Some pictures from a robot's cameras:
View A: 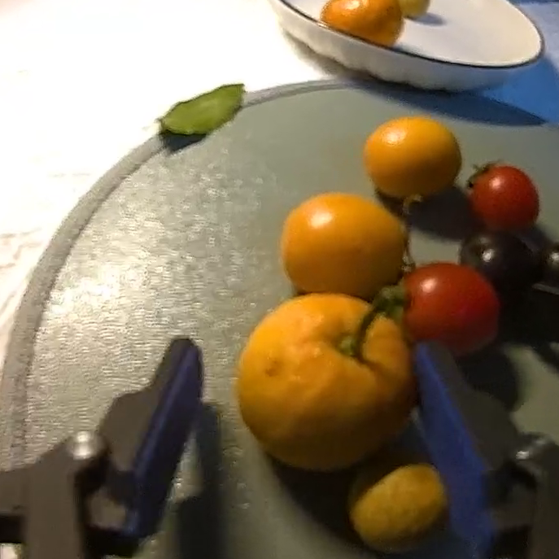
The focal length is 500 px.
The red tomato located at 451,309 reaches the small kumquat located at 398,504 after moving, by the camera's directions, 1.9 centimeters left, 3.9 centimeters down and 3.3 centimeters back.
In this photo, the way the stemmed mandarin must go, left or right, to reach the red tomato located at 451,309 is right.
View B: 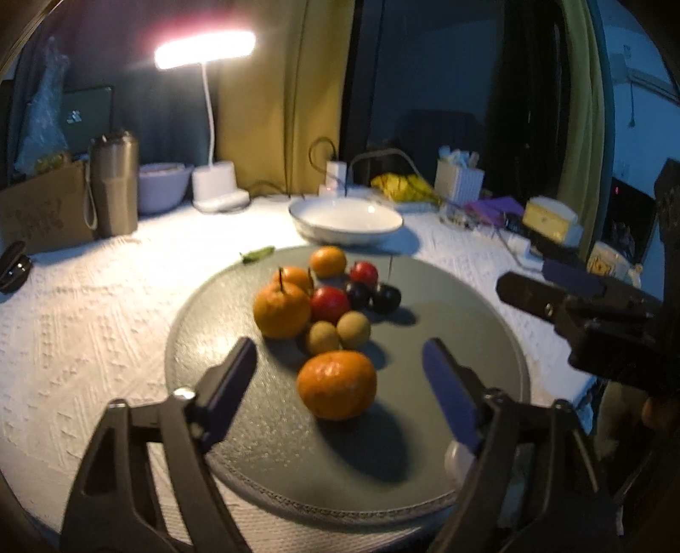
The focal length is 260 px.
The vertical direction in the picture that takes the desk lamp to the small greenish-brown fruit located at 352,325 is down.
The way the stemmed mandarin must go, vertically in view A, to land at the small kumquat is down.
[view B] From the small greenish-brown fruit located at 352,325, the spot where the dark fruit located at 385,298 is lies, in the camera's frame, 3.1 centimeters right, 1.6 centimeters up and 4.0 centimeters forward.
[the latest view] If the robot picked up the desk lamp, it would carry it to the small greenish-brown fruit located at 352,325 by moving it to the right in the frame.
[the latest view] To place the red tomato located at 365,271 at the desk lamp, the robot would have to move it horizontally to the left in the image.
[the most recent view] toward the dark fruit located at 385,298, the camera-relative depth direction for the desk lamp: closer
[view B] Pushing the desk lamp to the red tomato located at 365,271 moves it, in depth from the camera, closer
